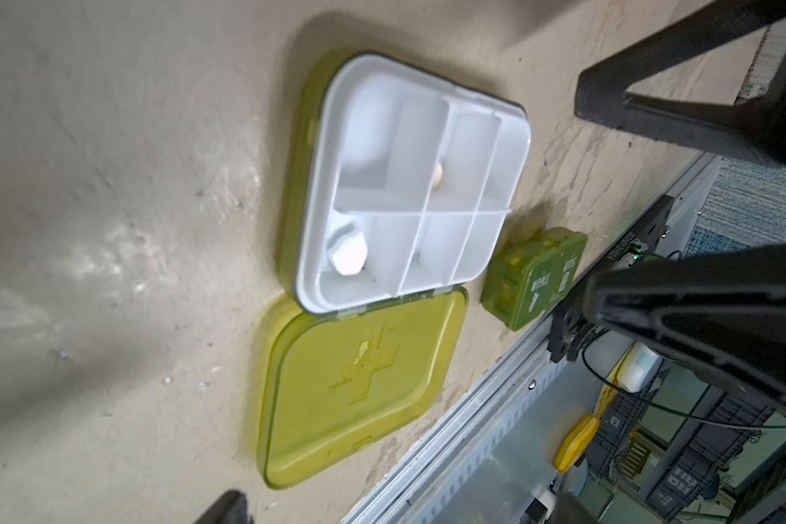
How much does the wrist need to advance for the fingertips to be even with the yellow-green lid at x=356, y=370? Give it in millimeters. 61
73 millimetres forward along the gripper axis — would that still leave it short of the white tray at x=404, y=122? Yes or no? No
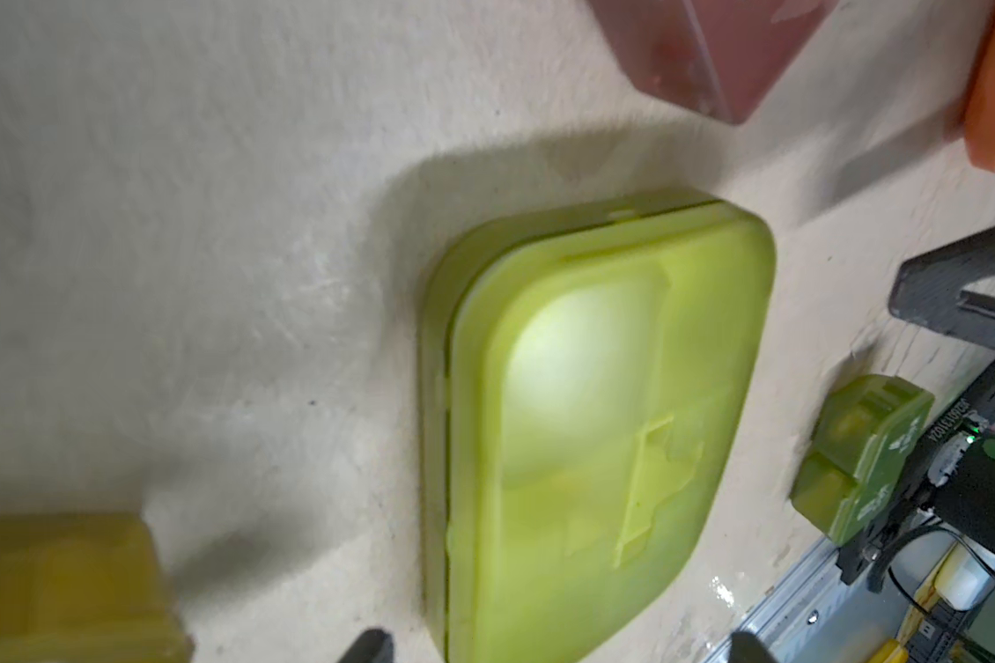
How much does the wrist need to advance for the fingertips to be even with the yellow-green lid at x=595, y=312? Give it in millimeters. 19
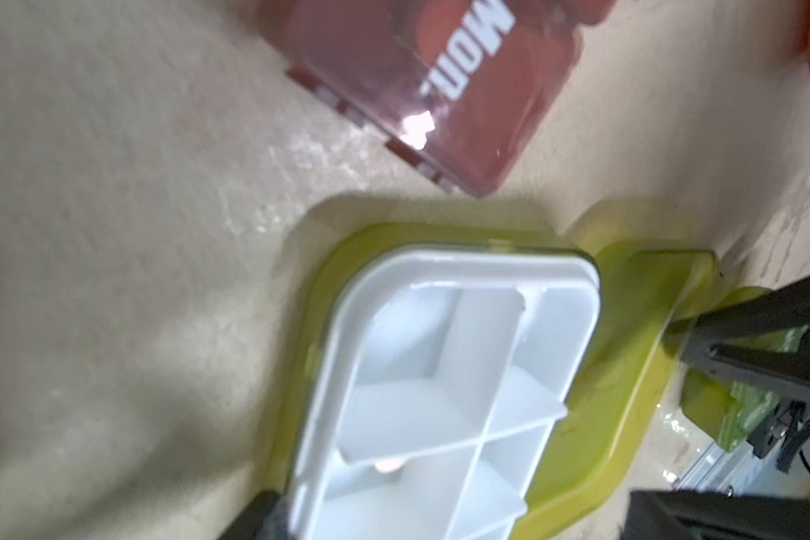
How much does the wrist need to advance for the fingertips to be even with the white tray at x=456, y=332? Give it in millimeters. 25
